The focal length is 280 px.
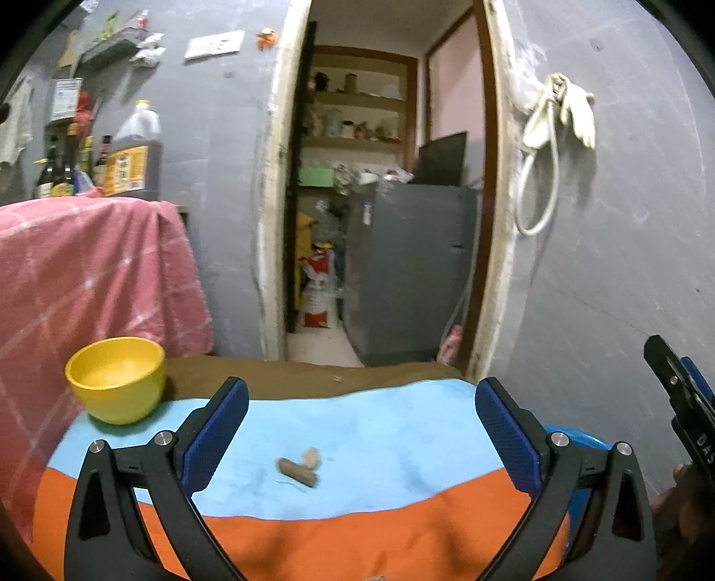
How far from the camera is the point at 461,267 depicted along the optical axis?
1185mm

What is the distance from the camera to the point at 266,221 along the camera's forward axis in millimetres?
645

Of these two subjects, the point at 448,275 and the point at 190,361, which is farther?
the point at 448,275

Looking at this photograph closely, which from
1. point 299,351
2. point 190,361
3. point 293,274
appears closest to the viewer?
point 190,361

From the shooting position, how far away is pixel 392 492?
7.41 inches

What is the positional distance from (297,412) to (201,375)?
0.491ft

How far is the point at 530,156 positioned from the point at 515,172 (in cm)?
13.1

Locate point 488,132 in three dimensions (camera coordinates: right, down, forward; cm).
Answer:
(45.7, -60.0, 75.6)

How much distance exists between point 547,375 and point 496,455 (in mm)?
709

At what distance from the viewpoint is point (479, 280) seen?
903 millimetres

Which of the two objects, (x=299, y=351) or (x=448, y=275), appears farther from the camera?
(x=299, y=351)

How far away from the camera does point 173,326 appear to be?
1.638 ft

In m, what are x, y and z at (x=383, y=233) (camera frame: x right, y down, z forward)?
(0.098, -0.272, 1.073)

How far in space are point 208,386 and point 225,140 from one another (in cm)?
59.5

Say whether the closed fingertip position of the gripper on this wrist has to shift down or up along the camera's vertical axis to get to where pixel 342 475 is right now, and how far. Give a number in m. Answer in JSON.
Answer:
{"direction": "down", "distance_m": 0.122}

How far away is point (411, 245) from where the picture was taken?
1113mm

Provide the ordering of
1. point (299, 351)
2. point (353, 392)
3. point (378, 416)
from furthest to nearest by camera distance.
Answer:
point (299, 351)
point (353, 392)
point (378, 416)

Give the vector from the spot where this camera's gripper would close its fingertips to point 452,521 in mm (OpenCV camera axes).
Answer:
(70, 131, 17)

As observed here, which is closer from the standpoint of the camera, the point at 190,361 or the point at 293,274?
the point at 190,361

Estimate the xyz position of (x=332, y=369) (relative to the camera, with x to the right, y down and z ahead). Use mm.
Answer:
(-35, 89, 353)

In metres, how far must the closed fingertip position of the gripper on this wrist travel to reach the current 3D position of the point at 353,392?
0.191

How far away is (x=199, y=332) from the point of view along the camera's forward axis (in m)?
0.577

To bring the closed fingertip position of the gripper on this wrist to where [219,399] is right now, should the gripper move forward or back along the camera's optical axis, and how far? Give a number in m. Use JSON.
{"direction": "back", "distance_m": 0.042}

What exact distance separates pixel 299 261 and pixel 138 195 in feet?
4.026

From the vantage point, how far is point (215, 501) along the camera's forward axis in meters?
0.158

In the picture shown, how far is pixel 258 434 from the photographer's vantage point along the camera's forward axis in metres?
0.243

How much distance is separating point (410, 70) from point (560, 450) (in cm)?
236.3
